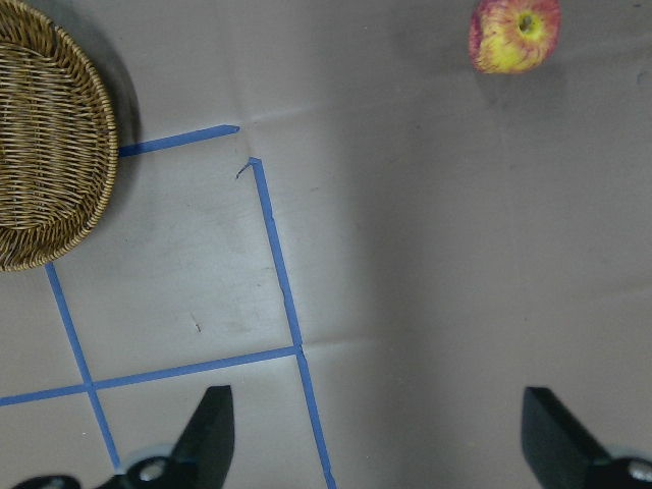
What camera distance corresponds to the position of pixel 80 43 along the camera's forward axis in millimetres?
435

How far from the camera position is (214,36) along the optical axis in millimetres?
431

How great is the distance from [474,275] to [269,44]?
0.295 metres

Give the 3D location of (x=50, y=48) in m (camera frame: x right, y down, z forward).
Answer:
(-0.255, -0.175, 0.424)

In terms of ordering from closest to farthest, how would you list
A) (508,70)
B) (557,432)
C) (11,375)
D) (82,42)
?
(557,432) < (508,70) < (82,42) < (11,375)

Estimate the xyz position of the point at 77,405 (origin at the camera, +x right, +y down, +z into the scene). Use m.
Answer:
(-0.283, 0.179, 0.523)

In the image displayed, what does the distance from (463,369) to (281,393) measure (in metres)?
0.195

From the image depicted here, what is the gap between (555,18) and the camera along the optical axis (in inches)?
14.48

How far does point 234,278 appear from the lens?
48.5 cm

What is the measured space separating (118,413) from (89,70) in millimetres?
356

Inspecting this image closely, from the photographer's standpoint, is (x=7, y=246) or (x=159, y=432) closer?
(x=7, y=246)

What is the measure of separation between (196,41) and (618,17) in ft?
1.246

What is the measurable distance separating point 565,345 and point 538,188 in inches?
6.61

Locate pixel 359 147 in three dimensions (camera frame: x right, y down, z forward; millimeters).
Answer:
(23, -92, 451)

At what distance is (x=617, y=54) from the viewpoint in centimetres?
42.8

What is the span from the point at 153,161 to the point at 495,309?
1.215 ft

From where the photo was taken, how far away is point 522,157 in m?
0.450

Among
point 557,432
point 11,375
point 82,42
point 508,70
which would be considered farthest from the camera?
point 11,375

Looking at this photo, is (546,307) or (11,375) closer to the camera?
(546,307)

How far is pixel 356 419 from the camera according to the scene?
1.697 ft

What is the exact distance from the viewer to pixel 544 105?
0.439 metres

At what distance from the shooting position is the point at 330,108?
44.4cm

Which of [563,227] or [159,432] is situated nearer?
[563,227]
